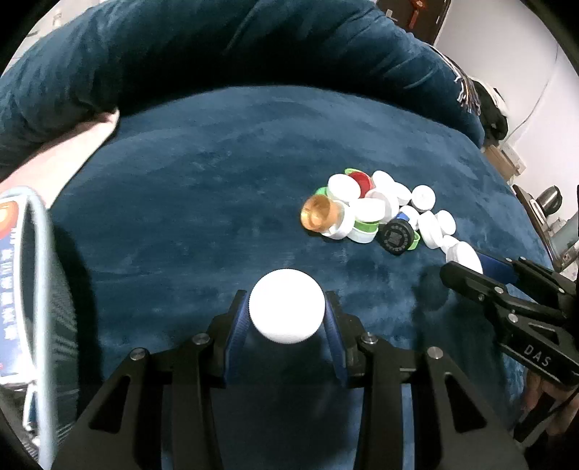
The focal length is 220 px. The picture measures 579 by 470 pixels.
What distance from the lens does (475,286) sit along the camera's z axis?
0.104 meters

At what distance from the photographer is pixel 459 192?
0.288m

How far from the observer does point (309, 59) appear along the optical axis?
346mm

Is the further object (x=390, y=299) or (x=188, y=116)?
(x=188, y=116)

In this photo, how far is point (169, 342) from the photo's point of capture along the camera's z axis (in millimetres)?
121

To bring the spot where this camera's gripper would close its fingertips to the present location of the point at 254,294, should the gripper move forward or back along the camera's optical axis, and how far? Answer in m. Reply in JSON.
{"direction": "back", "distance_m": 0.020}

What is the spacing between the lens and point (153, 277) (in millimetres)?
141

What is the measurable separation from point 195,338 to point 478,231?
357 mm

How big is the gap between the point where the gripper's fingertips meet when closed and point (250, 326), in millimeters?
34

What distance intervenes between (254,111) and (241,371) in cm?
35.5

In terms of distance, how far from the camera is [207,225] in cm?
17.3

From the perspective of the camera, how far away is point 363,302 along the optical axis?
0.516 ft

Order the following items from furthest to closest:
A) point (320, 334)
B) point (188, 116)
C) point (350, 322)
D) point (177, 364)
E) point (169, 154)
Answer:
point (188, 116) > point (169, 154) > point (320, 334) > point (350, 322) > point (177, 364)

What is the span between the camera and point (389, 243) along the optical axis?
0.589 feet

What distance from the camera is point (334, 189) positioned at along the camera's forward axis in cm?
18.9

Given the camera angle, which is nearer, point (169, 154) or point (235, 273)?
point (235, 273)

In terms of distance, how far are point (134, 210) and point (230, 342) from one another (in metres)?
0.166

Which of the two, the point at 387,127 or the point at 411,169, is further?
the point at 387,127

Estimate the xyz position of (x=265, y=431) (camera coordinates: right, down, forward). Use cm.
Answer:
(-1.4, 11.9, 10.1)

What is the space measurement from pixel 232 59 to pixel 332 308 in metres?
0.445

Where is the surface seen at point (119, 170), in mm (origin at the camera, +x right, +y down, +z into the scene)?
(-204, -85, 202)

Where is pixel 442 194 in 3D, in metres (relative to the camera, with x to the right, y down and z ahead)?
(0.228, -0.070, 0.270)

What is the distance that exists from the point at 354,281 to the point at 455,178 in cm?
33.7

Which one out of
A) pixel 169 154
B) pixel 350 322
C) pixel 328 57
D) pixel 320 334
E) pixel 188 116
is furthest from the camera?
pixel 328 57

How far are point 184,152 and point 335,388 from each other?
0.283 m

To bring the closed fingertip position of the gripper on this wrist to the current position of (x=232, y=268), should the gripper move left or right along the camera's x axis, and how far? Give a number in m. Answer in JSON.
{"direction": "left", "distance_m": 0.040}

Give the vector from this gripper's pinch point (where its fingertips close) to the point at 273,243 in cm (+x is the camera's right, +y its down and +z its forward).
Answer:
(-1.2, -3.3, 4.3)
